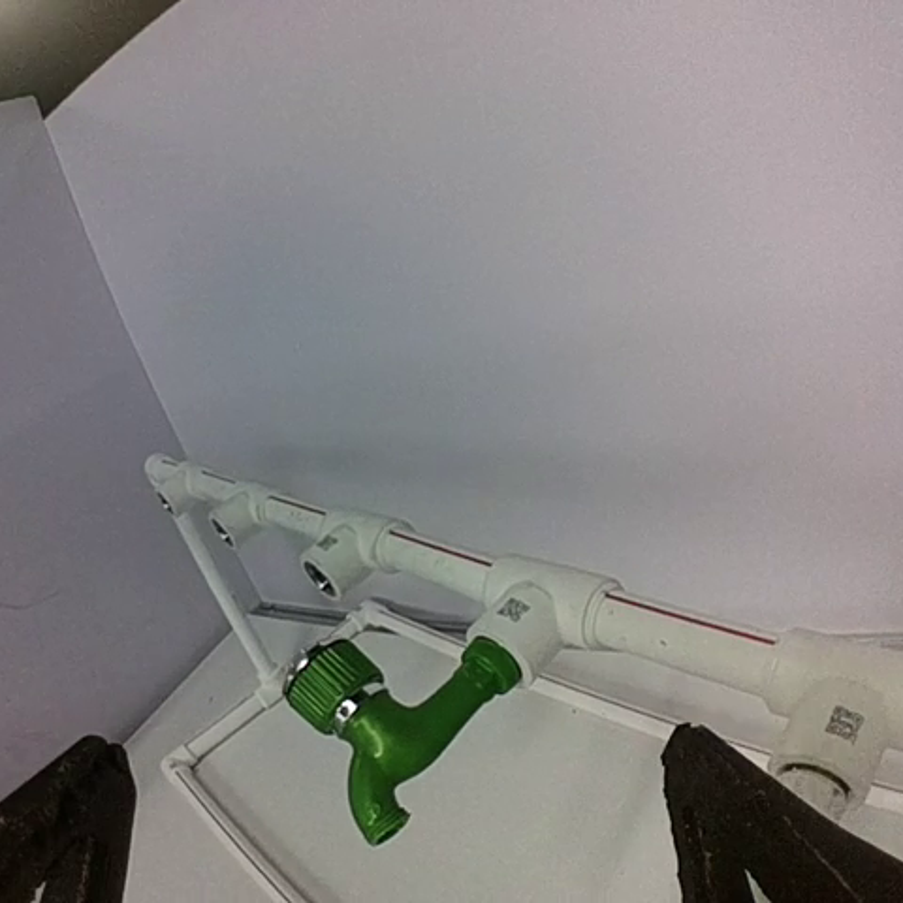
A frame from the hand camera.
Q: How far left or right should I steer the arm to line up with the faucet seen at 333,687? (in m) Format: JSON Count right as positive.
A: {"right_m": -0.026}
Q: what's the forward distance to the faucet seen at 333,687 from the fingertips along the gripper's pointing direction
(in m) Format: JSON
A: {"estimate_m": 0.125}
